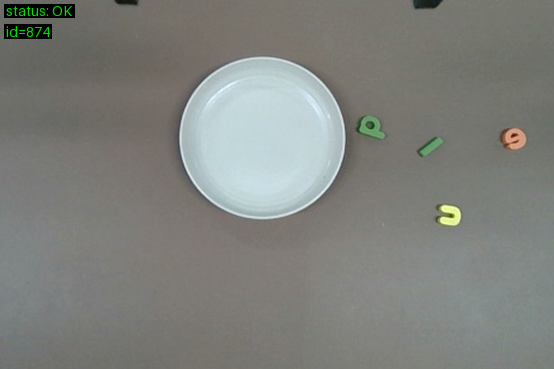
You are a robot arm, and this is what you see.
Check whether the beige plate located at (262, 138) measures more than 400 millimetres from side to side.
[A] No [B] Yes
[A]

